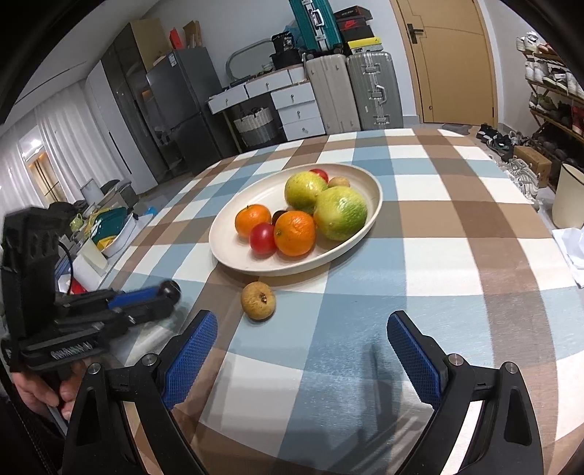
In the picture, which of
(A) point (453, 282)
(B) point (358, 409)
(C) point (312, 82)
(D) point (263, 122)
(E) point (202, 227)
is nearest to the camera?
(B) point (358, 409)

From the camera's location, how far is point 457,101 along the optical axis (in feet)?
5.167

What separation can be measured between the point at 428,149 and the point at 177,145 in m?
3.038

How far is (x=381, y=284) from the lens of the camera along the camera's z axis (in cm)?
18.5

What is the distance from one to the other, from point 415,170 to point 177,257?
1.303 ft

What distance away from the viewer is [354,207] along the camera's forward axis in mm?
197

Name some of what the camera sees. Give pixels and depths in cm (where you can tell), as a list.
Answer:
- round table (456, 219): 21.0 cm
- cream plate (372, 190): 25.3 cm
- small brown fruit (258, 300): 17.8 cm
- white bin (569, 197)

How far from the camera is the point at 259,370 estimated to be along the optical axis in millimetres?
157

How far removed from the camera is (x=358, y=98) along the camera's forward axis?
5.126ft

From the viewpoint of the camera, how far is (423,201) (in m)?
0.247

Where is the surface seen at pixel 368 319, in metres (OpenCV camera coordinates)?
(0.052, 0.052, 0.165)

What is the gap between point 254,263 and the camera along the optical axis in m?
0.243

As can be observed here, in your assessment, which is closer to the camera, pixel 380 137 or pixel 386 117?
pixel 380 137

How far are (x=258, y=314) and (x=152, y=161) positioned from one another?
3.578 m

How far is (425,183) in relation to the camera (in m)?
0.273

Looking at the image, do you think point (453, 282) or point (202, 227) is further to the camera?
point (202, 227)

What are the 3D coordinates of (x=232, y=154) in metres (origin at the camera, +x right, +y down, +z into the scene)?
(-0.822, -1.148, 2.350)

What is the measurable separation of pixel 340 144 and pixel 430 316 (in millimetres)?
439
